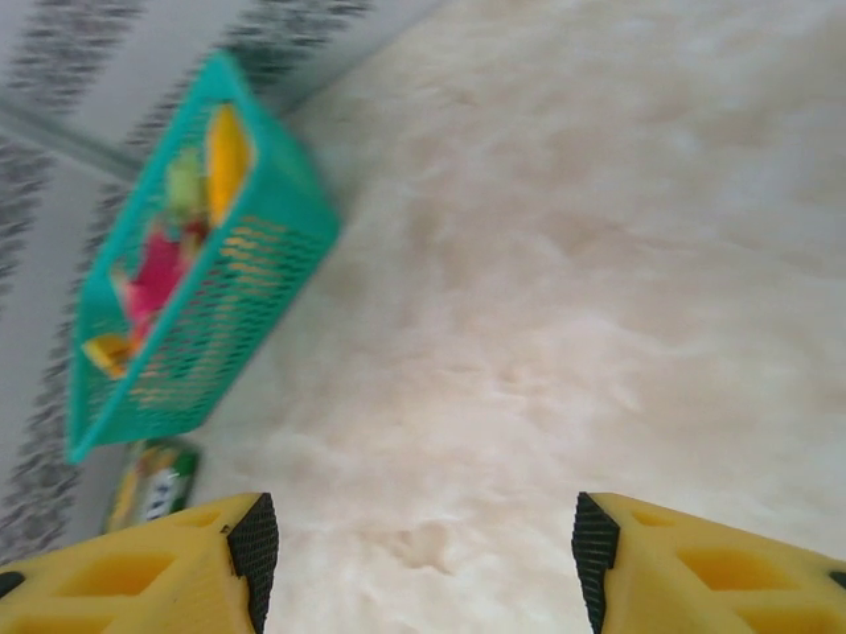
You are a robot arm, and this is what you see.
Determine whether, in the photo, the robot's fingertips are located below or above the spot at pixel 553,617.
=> above
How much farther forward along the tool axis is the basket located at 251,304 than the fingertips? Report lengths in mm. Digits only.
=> 341
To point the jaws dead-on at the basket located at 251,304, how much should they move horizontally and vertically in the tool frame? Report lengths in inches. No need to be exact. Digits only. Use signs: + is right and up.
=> -6, -4
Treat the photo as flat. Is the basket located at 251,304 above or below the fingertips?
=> above
